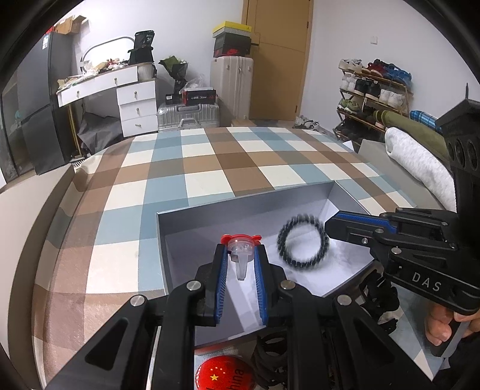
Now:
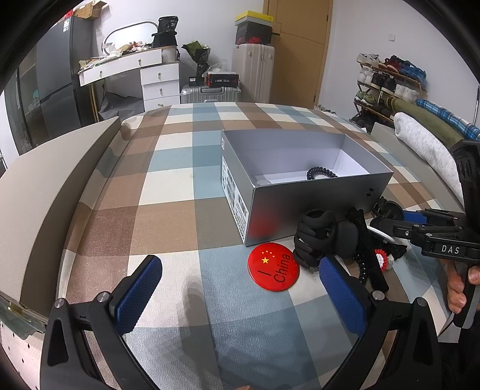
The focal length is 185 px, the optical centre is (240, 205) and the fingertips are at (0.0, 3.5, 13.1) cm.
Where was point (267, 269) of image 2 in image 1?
[216, 387]
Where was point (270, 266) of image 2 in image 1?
[220, 383]
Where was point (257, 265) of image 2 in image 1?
[205, 384]
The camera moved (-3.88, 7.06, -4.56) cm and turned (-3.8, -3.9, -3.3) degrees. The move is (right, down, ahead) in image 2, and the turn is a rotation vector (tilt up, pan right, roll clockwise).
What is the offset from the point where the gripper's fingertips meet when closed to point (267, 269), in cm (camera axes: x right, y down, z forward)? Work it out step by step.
Same point in image 1: (216, 387)
Lens distortion: too large to triangulate
Depth by eye: about 13.5 cm
Right of the camera: about 2.1 cm
Down from the camera: about 5.0 cm
From the fingertips = (right, down, depth) - fingertips = (2.1, 5.0, 13.5) - (0.0, 3.5, 13.1) = (2.1, 1.5, 0.4) cm
If I closed now, would that point be between the fingertips? maybe
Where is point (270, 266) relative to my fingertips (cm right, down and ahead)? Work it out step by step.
Same point in image 1: (220, 383)
Lens distortion: too large to triangulate
Depth by eye: about 13.8 cm
Right of the camera: about 2.4 cm
Down from the camera: about 4.8 cm
From the fingertips = (right, down, depth) - fingertips = (2.4, 4.8, 13.8) - (0.0, 3.5, 13.1) = (2.4, 1.3, 0.7) cm
If I closed now, would that point be between the fingertips? maybe
